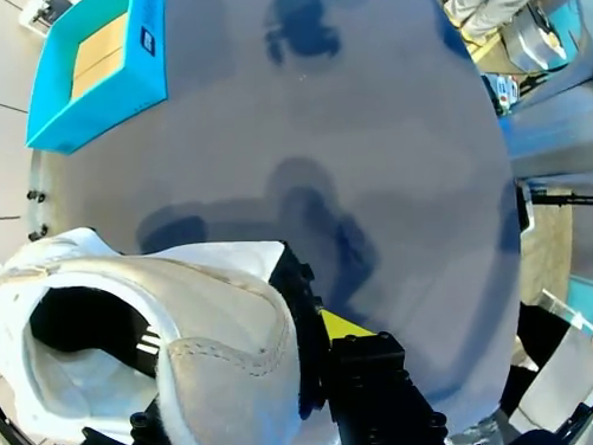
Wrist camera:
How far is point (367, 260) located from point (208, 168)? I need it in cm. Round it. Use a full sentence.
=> A string stretched from point (367, 260) to point (208, 168) would measure 30 cm.
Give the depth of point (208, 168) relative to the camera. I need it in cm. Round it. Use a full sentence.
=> Point (208, 168) appears at a camera distance of 39 cm.
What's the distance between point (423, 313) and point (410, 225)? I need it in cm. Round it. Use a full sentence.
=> The vector from point (423, 313) to point (410, 225) has a length of 17 cm.
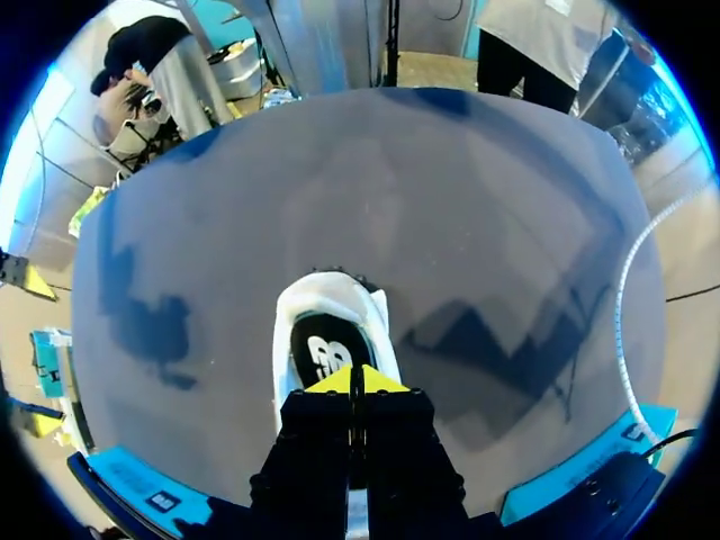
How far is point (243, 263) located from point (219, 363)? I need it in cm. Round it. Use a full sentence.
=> A string stretched from point (243, 263) to point (219, 363) would measure 13 cm.
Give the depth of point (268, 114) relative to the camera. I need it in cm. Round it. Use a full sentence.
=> Point (268, 114) appears at a camera distance of 31 cm.
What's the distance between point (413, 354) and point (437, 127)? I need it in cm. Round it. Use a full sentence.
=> The vector from point (413, 354) to point (437, 127) has a length of 30 cm.
